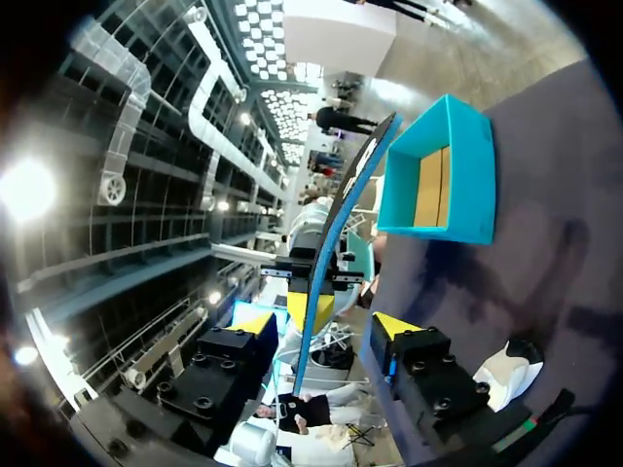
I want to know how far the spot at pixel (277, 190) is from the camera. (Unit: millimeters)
7648 millimeters or so.
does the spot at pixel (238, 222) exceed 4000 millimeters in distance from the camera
Yes.
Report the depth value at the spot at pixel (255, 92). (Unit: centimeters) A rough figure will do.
Its depth is about 620 centimeters.
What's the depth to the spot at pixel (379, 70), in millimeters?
Looks like 4092 millimeters.
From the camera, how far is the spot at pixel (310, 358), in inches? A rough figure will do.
About 126 inches from the camera.
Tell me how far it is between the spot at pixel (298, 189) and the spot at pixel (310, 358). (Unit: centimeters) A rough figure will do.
Straight line: 562 centimeters.
